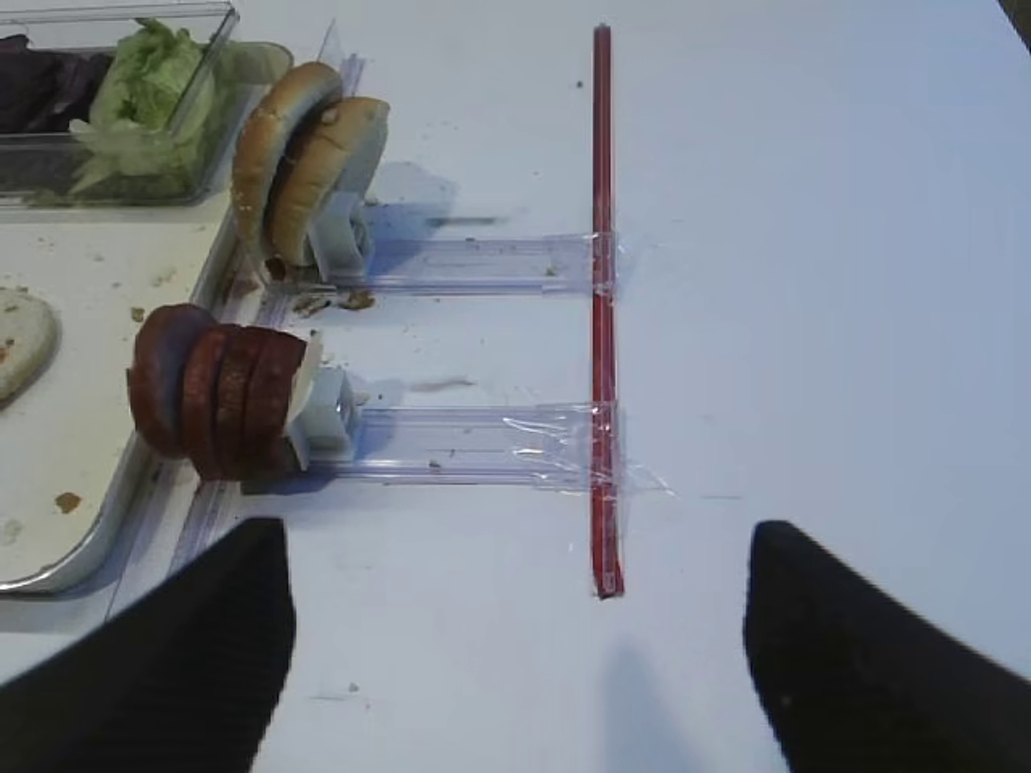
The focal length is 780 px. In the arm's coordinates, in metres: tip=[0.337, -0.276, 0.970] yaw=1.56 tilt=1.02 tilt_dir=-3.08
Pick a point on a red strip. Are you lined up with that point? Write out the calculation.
Red strip: at (603, 306)
Where the gripper would land if lowered vertically: (572, 769)
Offset right in the picture ≈ 0.021 m
Offset up in the picture ≈ 0.189 m
Picture right, in the arm's axes = (cos(yaw), sin(yaw)) = (cos(1.56), sin(1.56)) = (0.011, 1.000)
Picture up, in the arm's axes = (-sin(yaw), cos(yaw)) = (-1.000, 0.011)
Move = offset right × picture right + offset up × picture up = 0.021 × (0.011, 1.000) + 0.189 × (-1.000, 0.011) = (-0.189, 0.023) m
Target = tip + move = (0.337, -0.276) + (-0.189, 0.023) = (0.148, -0.253) m
Length of the move = √((-0.189)² + 0.023²) = 0.190 m
Lined up (within 0.02 m)? 0.190 ≥ 0.02, so no
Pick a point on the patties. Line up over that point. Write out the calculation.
Patties: at (211, 396)
Where the gripper would land if lowered vertically: (572, 769)
Offset right in the picture ≈ -0.117 m
Offset up in the picture ≈ 0.108 m
Picture right, in the arm's axes = (cos(yaw), sin(yaw)) = (cos(1.56), sin(1.56)) = (0.011, 1.000)
Picture up, in the arm's axes = (-sin(yaw), cos(yaw)) = (-1.000, 0.011)
Move = offset right × picture right + offset up × picture up = -0.117 × (0.011, 1.000) + 0.108 × (-1.000, 0.011) = (-0.109, -0.116) m
Target = tip + move = (0.337, -0.276) + (-0.109, -0.116) = (0.228, -0.392) m
Length of the move = √((-0.109)² + (-0.116)²) = 0.159 m
Lined up to begin with (within 0.02 m)? 0.159 ≥ 0.02, so no
